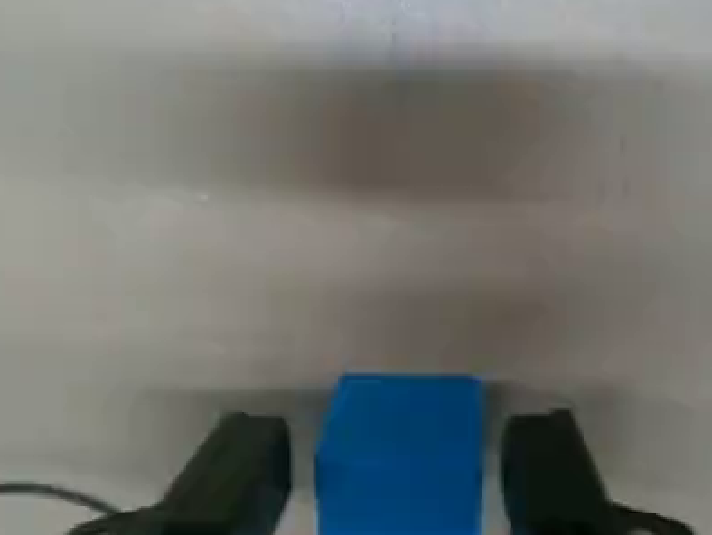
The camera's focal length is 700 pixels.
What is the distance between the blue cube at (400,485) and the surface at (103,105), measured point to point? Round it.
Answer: 0.10 metres
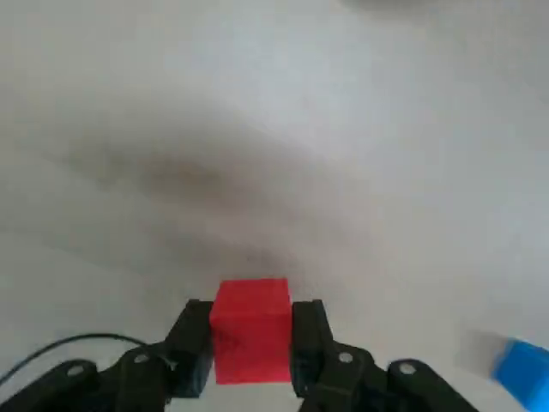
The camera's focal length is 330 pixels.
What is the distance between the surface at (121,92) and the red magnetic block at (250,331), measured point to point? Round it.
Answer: 0.15 metres
